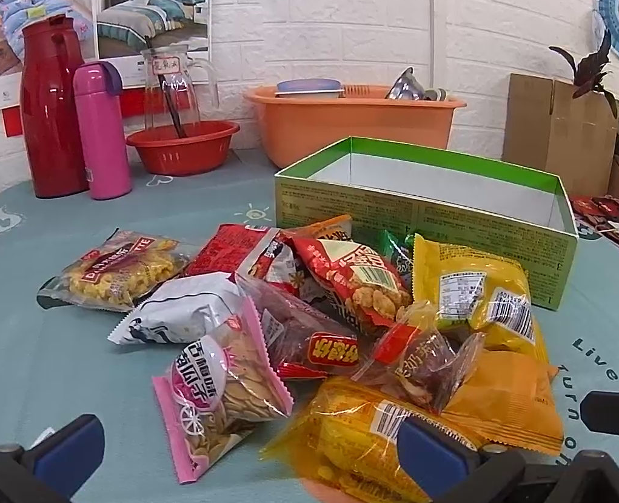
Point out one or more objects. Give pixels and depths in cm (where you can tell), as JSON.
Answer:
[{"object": "clear yellow packet", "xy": [361, 438]}, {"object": "pink packet", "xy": [222, 391], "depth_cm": 20.9}]

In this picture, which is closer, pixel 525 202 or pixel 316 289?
pixel 316 289

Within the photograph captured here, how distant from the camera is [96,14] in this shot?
0.631 metres

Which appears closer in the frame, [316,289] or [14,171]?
[316,289]

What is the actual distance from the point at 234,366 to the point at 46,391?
0.143m

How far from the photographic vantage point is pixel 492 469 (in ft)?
0.263

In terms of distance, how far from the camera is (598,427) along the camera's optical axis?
0.159m

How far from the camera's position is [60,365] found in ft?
0.893

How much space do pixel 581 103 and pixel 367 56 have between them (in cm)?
46.5

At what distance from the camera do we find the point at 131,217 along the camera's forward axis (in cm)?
52.3

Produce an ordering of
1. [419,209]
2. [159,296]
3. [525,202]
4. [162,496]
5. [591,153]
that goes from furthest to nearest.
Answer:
[591,153] → [525,202] → [419,209] → [159,296] → [162,496]

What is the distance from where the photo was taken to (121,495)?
18.5cm

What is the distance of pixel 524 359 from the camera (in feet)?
0.772

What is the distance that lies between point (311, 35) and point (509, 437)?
0.763 m

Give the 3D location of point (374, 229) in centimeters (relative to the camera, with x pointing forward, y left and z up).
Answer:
(39.3, -5.7, 1.9)

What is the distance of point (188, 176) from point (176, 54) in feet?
0.661

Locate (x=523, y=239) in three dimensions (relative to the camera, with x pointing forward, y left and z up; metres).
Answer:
(0.335, -0.172, 0.015)

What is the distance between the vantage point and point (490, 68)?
2.923ft
